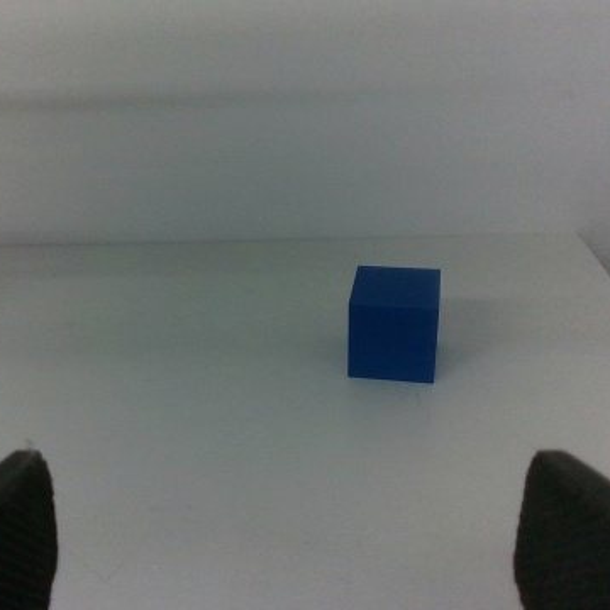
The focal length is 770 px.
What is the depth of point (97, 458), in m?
0.40
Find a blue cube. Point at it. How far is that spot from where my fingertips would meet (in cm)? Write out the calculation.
Where the fingertips would meet: pixel (288, 507), depth ≈ 11.9 cm
Blue cube: pixel (393, 293), depth ≈ 44.0 cm
Ahead = object depth − fingertip depth = 44.0 − 11.9 = 32.1 cm
Right of the fingertips ≈ 7.8 cm
Down from the fingertips ≈ -3.7 cm
Total distance = √(ahead² + right² + down²) = √(32.1² + 7.8² + (-3.7)²) = 33.2 cm
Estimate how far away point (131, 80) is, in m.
0.60
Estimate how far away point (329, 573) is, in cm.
32.8
